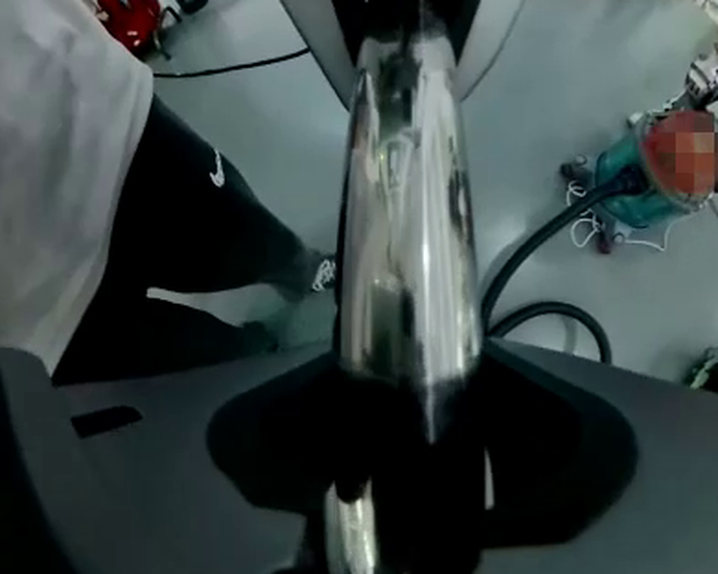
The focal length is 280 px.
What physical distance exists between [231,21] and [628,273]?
7.711 feet

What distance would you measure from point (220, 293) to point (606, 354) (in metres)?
1.324

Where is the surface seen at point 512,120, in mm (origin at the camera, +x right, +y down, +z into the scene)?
(589, -628, 833)

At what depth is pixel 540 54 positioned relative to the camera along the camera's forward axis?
0.822 meters

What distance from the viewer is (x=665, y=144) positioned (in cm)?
36.4

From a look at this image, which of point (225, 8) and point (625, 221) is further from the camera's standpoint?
point (225, 8)

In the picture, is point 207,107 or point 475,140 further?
point 207,107

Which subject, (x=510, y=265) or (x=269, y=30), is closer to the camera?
(x=510, y=265)

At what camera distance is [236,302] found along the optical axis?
0.975m

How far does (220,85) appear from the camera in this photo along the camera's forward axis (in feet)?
3.508

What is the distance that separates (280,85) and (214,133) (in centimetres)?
35.6

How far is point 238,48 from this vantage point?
1074 millimetres

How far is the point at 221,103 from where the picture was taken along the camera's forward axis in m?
1.052

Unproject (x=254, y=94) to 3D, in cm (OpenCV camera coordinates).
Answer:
(-49.9, -80.3, 102.6)

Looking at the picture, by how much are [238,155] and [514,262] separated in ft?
3.562

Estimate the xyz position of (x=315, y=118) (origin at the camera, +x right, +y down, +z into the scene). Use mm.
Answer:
(-194, -641, 964)

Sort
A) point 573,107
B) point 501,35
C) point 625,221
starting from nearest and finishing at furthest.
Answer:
point 501,35 → point 625,221 → point 573,107

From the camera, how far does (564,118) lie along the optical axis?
31.23 inches

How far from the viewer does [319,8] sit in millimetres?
73

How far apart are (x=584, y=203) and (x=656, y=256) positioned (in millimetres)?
562

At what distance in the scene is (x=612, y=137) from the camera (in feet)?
2.453

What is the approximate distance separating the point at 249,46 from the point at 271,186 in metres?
0.860

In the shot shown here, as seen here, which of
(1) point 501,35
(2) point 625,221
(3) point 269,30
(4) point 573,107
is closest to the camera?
(1) point 501,35
